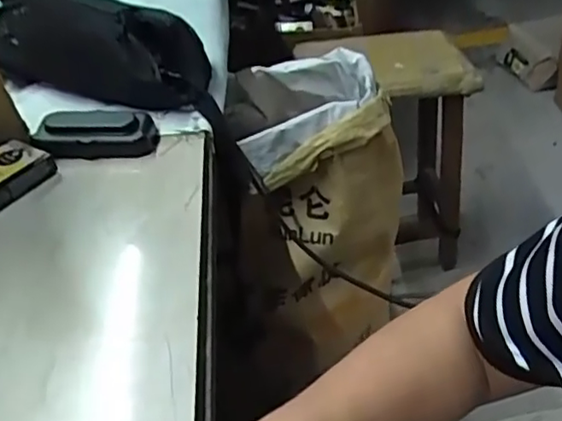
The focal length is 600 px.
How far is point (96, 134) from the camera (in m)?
0.547
